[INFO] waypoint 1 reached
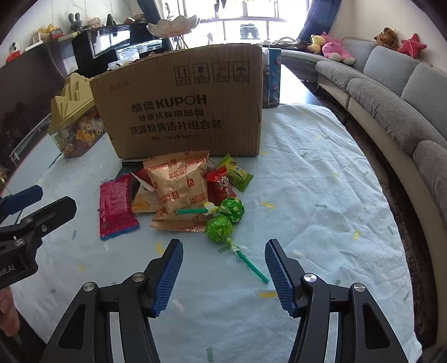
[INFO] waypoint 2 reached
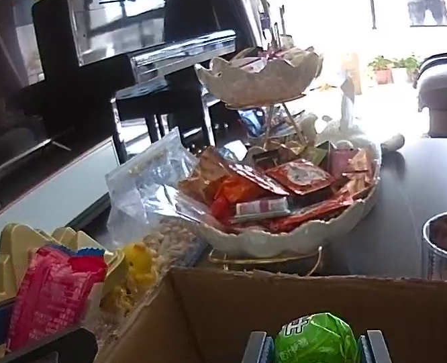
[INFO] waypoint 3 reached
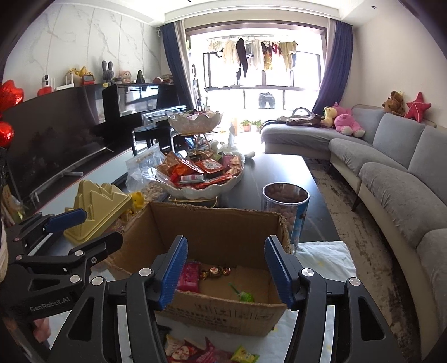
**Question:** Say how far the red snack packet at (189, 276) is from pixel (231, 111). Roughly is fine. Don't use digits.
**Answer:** Three hundred ninety-nine centimetres.

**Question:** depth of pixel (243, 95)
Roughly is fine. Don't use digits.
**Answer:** Three hundred fifty-four centimetres.

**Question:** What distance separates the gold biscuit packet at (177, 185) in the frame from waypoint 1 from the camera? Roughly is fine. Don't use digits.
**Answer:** Sixteen centimetres.

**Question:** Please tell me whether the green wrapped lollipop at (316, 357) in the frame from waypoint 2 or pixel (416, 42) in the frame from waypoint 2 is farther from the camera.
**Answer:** Pixel (416, 42) in the frame from waypoint 2.

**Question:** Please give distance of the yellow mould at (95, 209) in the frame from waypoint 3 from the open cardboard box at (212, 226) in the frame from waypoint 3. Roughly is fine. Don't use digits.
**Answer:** Twenty-seven centimetres.

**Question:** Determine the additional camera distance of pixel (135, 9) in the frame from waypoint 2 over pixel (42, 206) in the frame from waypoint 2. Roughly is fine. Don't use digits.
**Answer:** Sixty-nine centimetres.

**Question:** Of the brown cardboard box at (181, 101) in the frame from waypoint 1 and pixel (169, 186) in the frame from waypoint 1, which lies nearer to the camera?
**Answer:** Pixel (169, 186) in the frame from waypoint 1.

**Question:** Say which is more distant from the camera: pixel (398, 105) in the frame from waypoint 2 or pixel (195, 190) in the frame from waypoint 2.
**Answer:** Pixel (398, 105) in the frame from waypoint 2.

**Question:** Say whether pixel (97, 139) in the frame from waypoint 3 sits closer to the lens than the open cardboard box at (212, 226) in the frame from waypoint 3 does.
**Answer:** No.

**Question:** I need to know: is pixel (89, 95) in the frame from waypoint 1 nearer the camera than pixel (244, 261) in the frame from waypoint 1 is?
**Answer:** No.

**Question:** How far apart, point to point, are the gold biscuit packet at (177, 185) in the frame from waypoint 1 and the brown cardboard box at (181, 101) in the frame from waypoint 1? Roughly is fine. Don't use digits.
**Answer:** Eleven centimetres.

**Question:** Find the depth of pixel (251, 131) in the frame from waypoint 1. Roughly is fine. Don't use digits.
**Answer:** Twenty-two centimetres.

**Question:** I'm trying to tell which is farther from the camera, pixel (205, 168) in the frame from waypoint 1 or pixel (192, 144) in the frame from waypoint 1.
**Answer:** Pixel (192, 144) in the frame from waypoint 1.

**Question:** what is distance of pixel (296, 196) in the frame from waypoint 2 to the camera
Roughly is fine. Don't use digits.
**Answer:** Fifty-two centimetres.

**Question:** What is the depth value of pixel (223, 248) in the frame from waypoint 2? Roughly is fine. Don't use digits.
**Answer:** Forty-eight centimetres.

